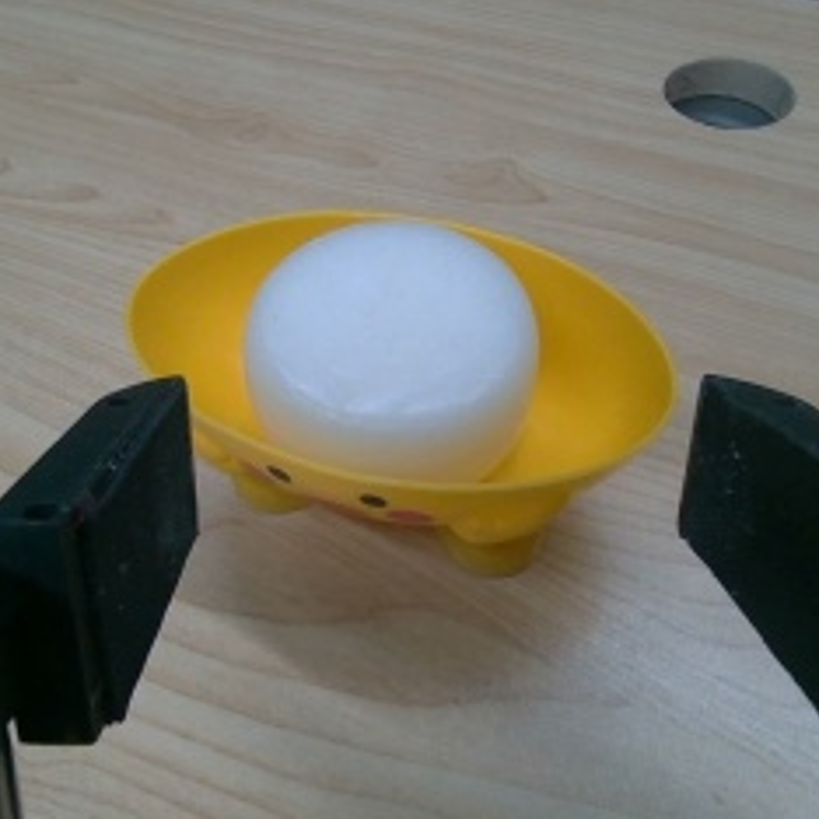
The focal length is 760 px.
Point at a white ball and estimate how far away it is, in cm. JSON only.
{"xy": [390, 334], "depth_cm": 16.1}
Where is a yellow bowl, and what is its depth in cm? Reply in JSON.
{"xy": [607, 379], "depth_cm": 17.5}
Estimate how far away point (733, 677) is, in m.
0.17
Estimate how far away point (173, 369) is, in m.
0.18
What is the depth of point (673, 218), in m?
0.27
